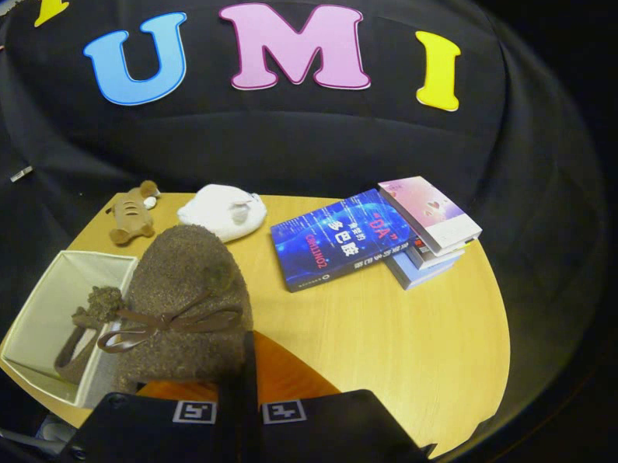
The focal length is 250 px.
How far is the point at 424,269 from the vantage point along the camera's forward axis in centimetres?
48.3

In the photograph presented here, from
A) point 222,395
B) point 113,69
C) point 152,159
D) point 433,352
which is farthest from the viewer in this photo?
point 152,159

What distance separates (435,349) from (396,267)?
0.209 m

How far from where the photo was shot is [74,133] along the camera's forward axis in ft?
1.813

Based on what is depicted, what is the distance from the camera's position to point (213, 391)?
7.7cm

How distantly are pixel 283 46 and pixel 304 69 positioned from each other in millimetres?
89

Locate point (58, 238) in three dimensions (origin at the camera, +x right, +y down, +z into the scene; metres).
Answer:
(-1.048, 0.038, 0.697)

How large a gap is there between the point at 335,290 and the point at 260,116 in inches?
20.81

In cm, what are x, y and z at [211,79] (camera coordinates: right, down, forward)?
(-22.2, -45.9, 51.7)

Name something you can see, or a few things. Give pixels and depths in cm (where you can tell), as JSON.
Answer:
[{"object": "brown fuzzy shoe", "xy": [188, 300]}, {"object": "brown ribbon bow", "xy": [161, 325], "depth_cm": 10.9}, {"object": "table", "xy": [406, 331], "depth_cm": 41.1}, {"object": "box", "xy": [48, 315], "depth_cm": 23.4}, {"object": "blue book", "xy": [340, 241], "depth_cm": 49.2}, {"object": "small brown striped plush toy", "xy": [132, 213], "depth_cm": 54.7}]

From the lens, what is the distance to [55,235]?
0.679 meters

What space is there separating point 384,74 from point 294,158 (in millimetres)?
392

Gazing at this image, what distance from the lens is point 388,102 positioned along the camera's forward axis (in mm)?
589

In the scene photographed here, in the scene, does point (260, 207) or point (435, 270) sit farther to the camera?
point (260, 207)

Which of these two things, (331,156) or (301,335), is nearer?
(301,335)

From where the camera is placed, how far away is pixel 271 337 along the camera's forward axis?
1.294 feet

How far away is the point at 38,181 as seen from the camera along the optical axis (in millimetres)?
575

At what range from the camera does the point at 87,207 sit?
2.551ft
